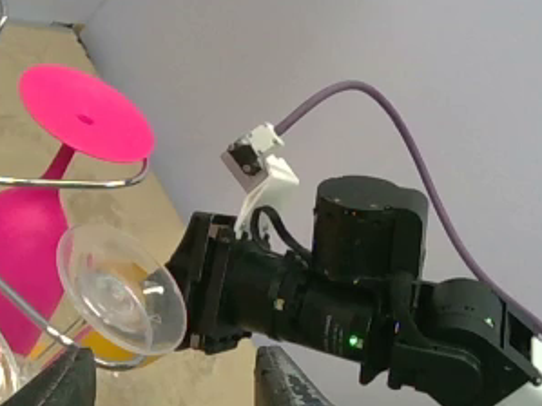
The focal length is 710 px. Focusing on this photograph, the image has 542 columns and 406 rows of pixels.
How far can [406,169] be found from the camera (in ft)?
2.793

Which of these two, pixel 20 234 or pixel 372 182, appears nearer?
pixel 20 234

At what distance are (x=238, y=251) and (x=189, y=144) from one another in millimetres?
546

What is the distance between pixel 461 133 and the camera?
82.0cm

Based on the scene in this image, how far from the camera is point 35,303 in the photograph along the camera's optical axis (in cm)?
39.2

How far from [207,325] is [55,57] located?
0.622m

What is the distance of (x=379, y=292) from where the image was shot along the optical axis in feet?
1.446

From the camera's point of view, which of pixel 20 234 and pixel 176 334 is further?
pixel 20 234

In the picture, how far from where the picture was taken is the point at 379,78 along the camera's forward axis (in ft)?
2.829

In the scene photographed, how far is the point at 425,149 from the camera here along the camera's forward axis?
0.841 meters

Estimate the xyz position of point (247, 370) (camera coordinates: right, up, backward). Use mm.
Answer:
(-30, -210, -874)

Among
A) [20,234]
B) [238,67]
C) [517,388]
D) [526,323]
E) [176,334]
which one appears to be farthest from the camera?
[238,67]

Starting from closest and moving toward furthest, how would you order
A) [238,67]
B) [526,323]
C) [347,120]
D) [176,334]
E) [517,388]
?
[176,334], [517,388], [526,323], [347,120], [238,67]

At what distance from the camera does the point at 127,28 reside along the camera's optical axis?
1.051m

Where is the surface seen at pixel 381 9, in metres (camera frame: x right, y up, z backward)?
(0.128, 0.226, -0.855)

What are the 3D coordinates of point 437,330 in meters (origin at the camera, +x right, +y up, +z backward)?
(0.100, -0.077, -0.429)

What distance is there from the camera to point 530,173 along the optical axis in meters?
0.788

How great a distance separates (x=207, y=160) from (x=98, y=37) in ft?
0.907

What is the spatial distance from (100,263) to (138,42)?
79.9 cm

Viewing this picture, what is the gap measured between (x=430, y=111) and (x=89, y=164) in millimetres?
421

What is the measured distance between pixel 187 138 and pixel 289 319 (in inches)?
22.91

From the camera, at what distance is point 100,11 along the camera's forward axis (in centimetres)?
107.6

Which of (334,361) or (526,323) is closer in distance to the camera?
(526,323)
